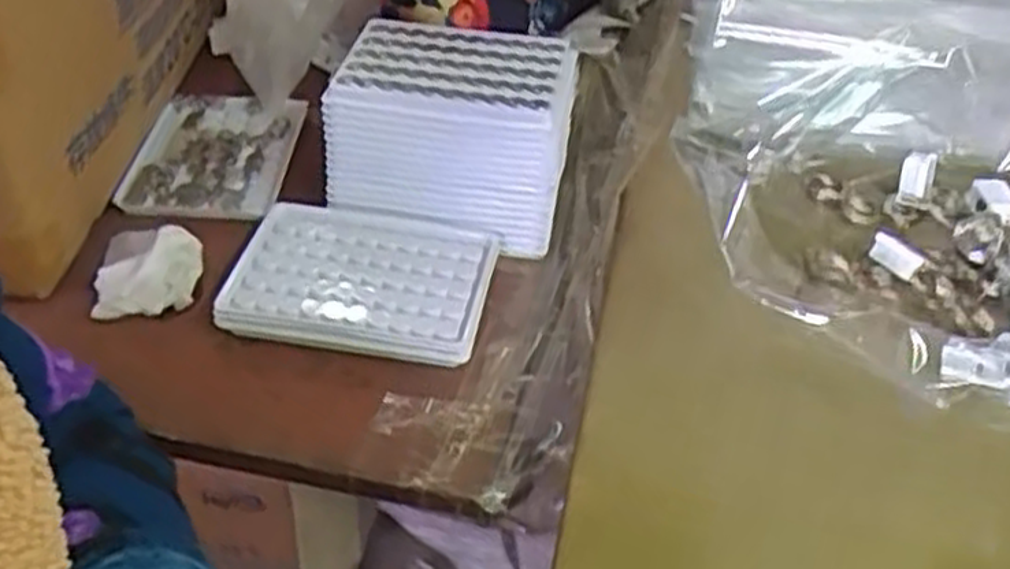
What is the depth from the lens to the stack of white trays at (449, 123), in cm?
57.0
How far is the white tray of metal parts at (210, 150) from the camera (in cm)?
62.0
